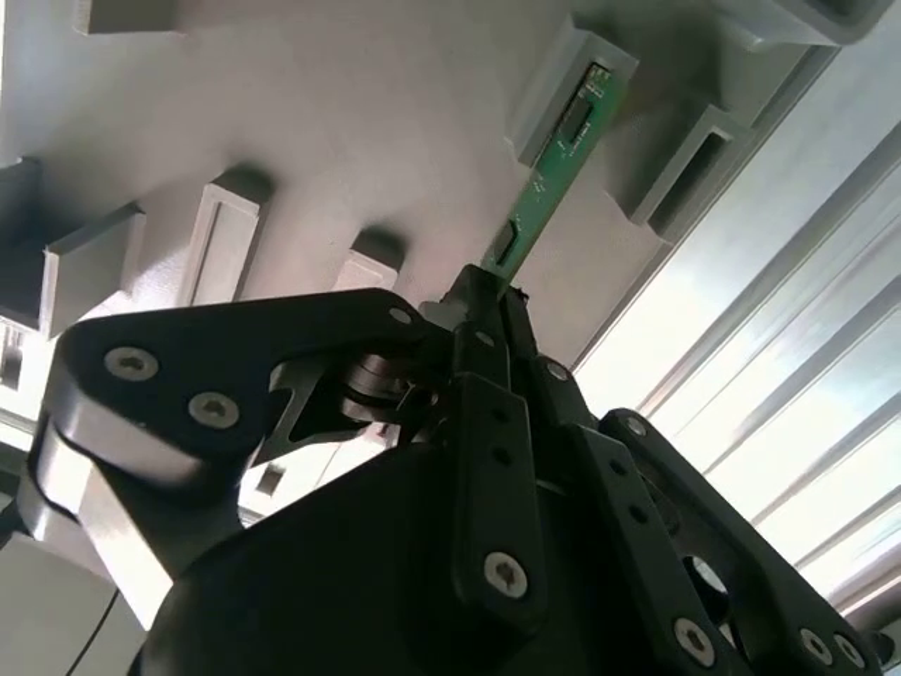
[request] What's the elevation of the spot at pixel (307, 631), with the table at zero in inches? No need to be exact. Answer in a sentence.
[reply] It's 6 in up.
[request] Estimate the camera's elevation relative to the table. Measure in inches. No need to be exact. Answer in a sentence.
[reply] The camera is at 7 in.
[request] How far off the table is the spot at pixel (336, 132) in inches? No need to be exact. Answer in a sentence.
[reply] It's 0 in up.
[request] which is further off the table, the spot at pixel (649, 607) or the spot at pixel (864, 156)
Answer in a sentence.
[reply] It's the spot at pixel (649, 607).
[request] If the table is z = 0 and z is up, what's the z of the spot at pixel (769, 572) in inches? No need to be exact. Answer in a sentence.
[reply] Its height is 5 in.
